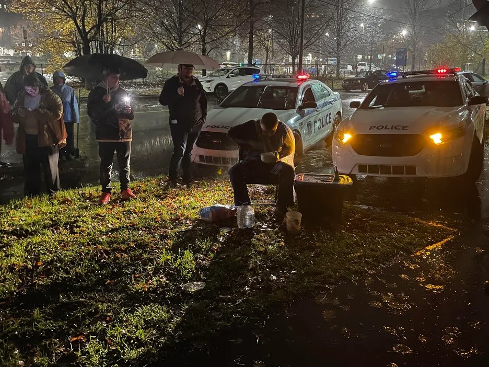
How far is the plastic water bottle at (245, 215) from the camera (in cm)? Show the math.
Endpoints: (245, 204), (245, 229)
Actual size ≈ 29.2 cm
Size in the image = 229 - 204 = 25 px
Focal length ≈ 410 px
Distance from the camera = focal length * actual size / size in the image = 410 * 29.2 / 25 = 478.9 cm
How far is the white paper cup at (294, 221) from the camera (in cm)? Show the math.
Endpoints: (293, 210), (293, 233)
Actual size ≈ 25.7 cm
Size in the image = 233 - 210 = 23 px
Distance from the camera = focal length * actual size / size in the image = 410 * 25.7 / 23 = 458.1 cm
